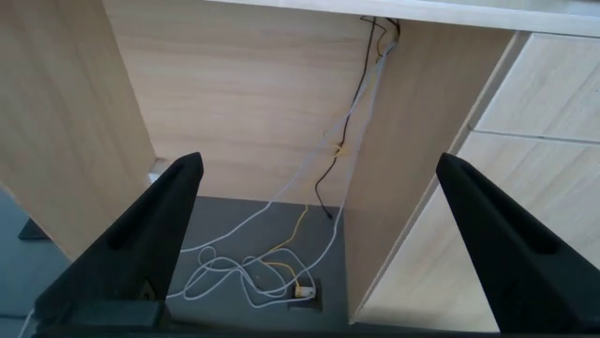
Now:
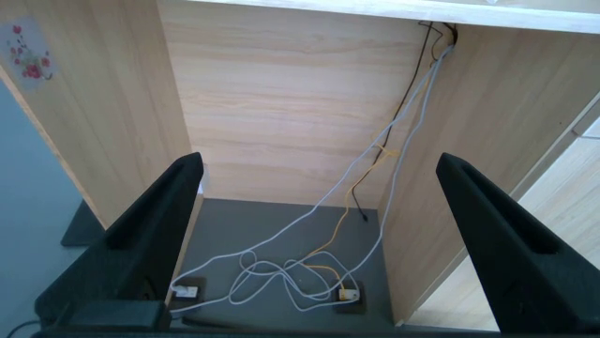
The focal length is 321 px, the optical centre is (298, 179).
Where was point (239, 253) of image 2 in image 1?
[196, 248]
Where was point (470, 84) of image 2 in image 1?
[406, 80]
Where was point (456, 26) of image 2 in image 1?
[399, 22]
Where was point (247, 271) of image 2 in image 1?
[204, 267]
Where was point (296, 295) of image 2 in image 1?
[251, 291]
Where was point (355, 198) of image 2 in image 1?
[318, 195]
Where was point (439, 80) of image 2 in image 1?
[386, 76]
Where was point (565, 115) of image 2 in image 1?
[464, 108]
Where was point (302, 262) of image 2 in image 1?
[261, 259]
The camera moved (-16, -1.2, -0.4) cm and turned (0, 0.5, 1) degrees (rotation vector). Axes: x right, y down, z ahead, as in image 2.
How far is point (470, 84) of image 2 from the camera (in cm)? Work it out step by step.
Same point in image 1: (406, 80)
Lens distortion: small
Without the rotation = (406, 80) rotated by (0, -0.5, -1) degrees = (401, 78)
Disparity in x = 401 - 470 = -69 px
Pixels from centre = 401 - 298 = 103 px
Depth = (focal length * move right - pixels from centre * move ahead) / disparity = (321 * (-16) - 103 * (-0.4)) / (-69) = (-5136 - (-41.2)) / (-69) = -5094.8 / (-69) = 73.8 cm
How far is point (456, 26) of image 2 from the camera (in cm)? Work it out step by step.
Same point in image 1: (399, 22)
Lens distortion: small
Without the rotation = (399, 22) rotated by (0, -0.5, -1) degrees = (393, 21)
Disparity in x = 393 - 456 = -63 px
Pixels from centre = 393 - 298 = 95 px
Depth = (focal length * move right - pixels from centre * move ahead) / disparity = (321 * (-16) - 95 * (-0.4)) / (-63) = (-5136 - (-38)) / (-63) = -5098 / (-63) = 80.9 cm
